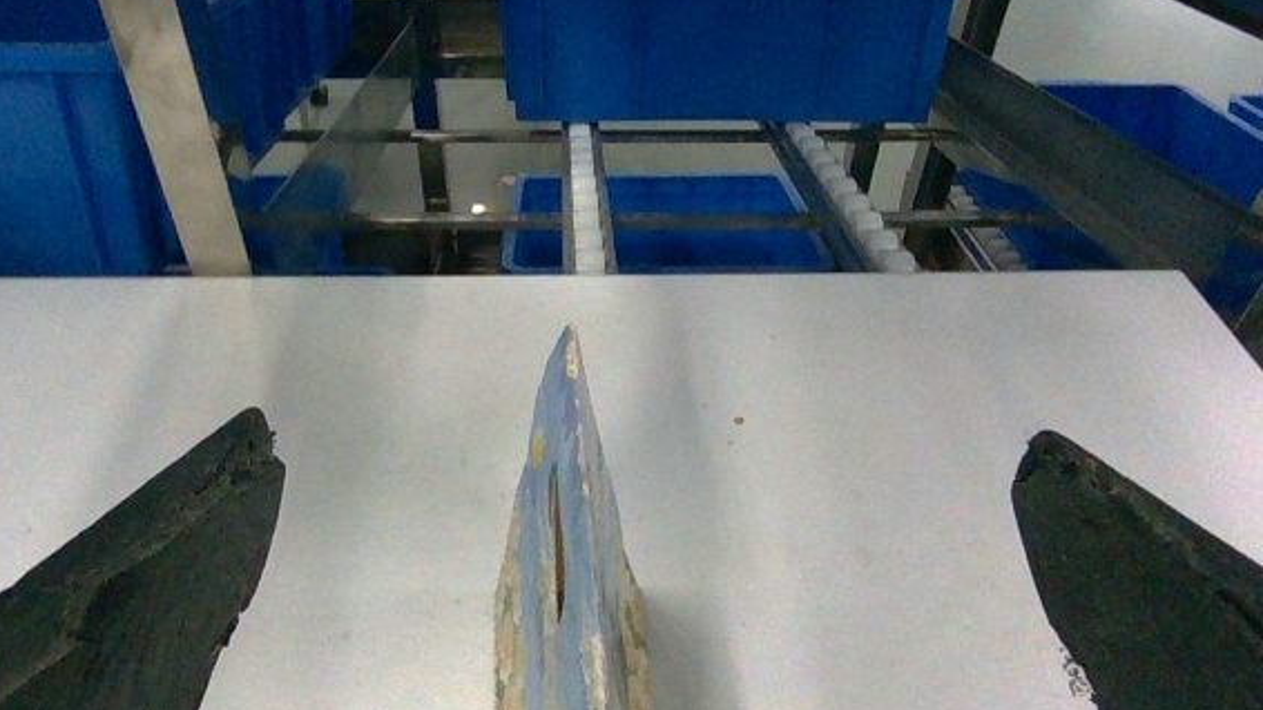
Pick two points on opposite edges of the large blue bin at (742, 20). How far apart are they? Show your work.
Real span ≈ 43.7 cm
Edges: (503, 20), (947, 20)
Span in the image = 947 − 503 = 444 px
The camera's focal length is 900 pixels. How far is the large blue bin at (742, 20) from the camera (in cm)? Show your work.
Distance = focal length × real span / span in the image = 900 × 43.7 / 444 = 88.6 cm
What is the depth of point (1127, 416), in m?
0.443
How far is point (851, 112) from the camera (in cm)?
92.4
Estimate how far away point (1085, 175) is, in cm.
77.1
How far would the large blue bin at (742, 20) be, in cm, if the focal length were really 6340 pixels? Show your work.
Distance = focal length × real span / span in the image = 6340 × 43.7 / 444 = 624.0 cm
